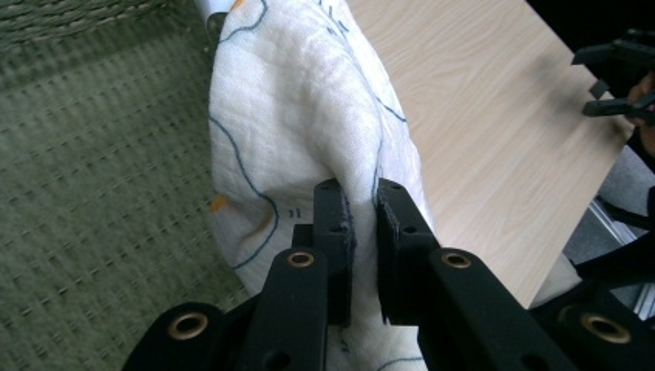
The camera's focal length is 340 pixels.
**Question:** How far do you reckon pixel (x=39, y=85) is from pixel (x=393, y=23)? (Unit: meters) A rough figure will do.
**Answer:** About 0.38 m.

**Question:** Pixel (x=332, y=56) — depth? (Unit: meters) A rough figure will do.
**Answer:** The camera is 0.11 m from pixel (x=332, y=56).

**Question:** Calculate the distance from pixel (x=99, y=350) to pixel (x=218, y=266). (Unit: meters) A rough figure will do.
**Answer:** Straight line: 0.09 m.

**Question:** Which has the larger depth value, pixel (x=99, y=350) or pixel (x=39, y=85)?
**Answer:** It's pixel (x=39, y=85).

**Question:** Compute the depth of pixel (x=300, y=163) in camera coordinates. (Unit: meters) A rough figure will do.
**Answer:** Roughly 0.12 m.

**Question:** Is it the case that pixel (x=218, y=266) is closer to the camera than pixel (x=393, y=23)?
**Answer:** Yes

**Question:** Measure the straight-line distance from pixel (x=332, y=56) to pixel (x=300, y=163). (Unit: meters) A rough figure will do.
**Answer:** Close to 0.04 m.

